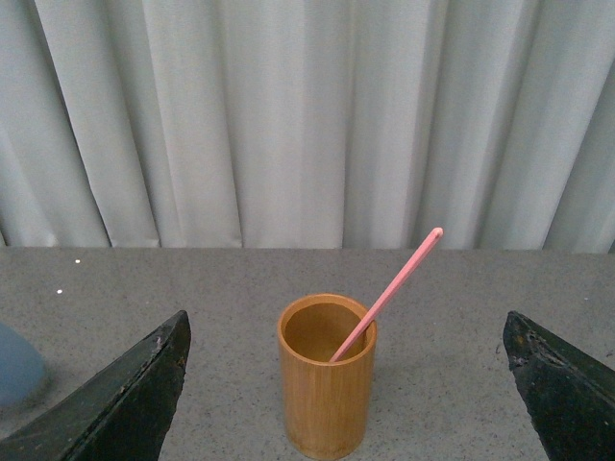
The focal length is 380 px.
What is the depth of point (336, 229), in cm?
63.9
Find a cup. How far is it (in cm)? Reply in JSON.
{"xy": [325, 394], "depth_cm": 29.1}
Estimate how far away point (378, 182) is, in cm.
61.1
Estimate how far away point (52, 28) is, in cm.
45.9
